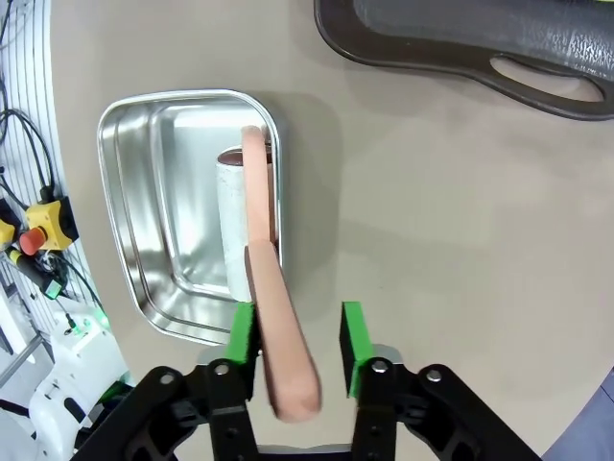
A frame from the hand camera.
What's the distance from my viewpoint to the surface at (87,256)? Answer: Close to 325 mm.
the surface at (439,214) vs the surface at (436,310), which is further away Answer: The surface at (436,310), by depth.
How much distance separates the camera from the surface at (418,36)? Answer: It's roughly 176 mm from the lens.
